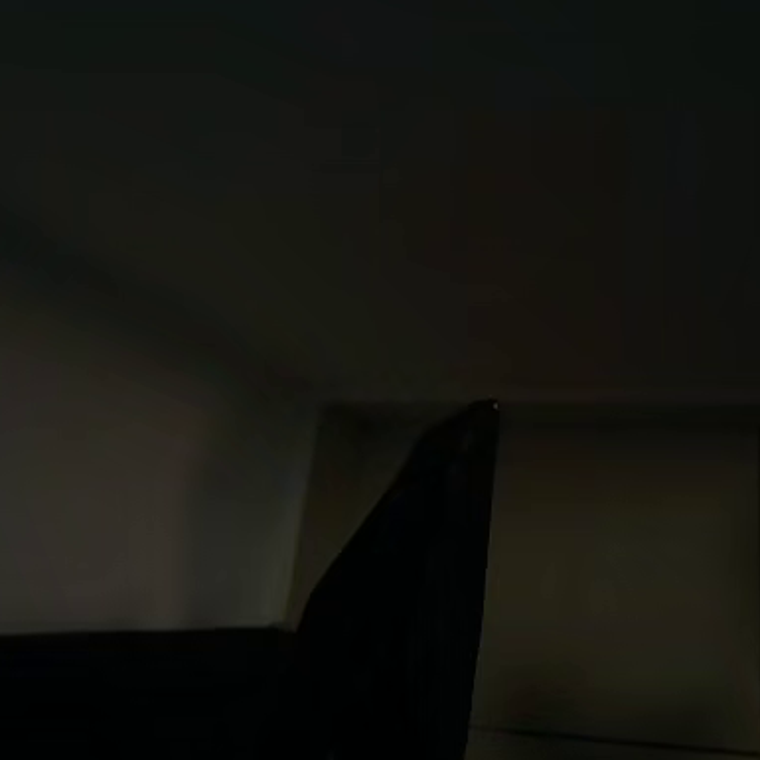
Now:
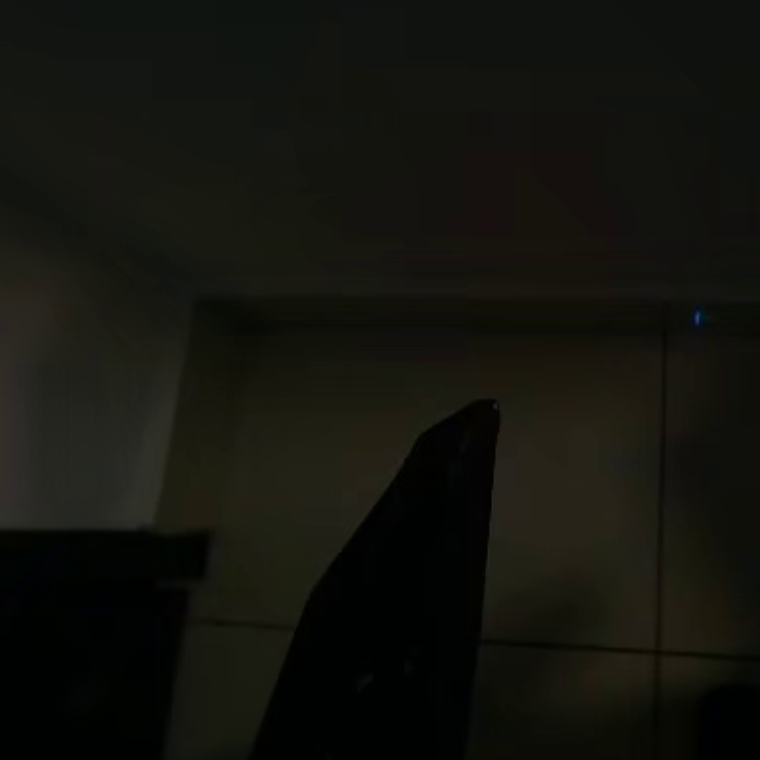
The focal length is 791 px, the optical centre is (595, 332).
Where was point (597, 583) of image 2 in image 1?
[702, 683]
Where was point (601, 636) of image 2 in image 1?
[707, 737]
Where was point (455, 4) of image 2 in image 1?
[583, 180]
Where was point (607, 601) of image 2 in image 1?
[712, 701]
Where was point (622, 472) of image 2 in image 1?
[723, 571]
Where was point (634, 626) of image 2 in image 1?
[741, 728]
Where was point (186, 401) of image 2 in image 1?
[312, 504]
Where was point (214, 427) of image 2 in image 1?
[334, 527]
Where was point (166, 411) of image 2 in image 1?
[295, 515]
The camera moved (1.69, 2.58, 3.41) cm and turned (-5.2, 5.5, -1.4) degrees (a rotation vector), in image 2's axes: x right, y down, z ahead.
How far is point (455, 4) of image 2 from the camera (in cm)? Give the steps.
Match in image 1: (583, 180)
Lens distortion: small
Corrected for the turn = (583, 180) rotated by (5.2, -5.5, 1.4) degrees = (510, 102)
Disparity in y = 102 - 4 = 98 px
Pixels from centre = 102 - 332 = -230 px
Depth = (focal length * move down - pixels from centre * move ahead) / disparity = (791 * 2.58 - (-230) * 3.41) / 98 = (2040.78 - (-784.3)) / 98 = 2825.08 / 98 = 28.8 cm
